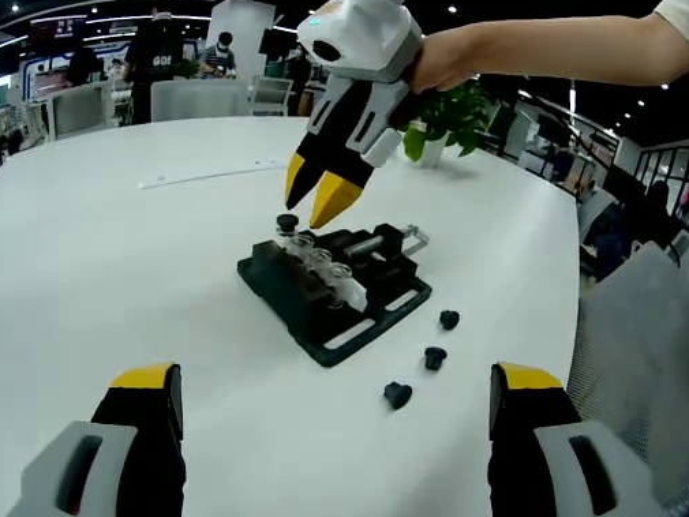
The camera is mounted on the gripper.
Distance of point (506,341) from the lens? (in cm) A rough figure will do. It's about 26 cm away.
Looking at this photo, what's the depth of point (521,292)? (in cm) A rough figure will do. The camera is 34 cm from point (521,292).
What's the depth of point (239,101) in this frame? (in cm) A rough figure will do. 108 cm or so.
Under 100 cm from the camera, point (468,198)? yes
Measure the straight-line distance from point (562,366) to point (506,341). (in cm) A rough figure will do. About 8 cm apart.
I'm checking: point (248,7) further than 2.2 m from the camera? yes
